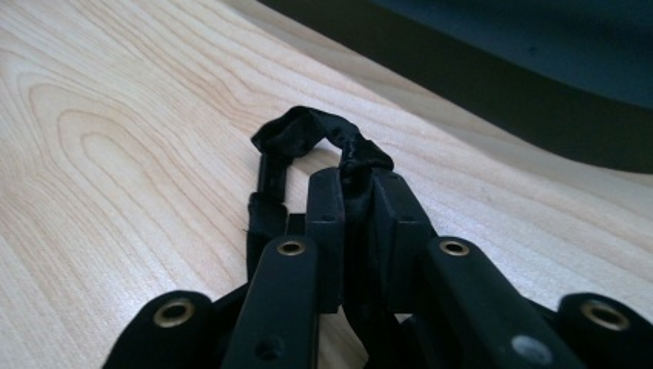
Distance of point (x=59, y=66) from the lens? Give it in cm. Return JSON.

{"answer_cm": 17.1}

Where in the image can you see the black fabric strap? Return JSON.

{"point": [308, 131]}

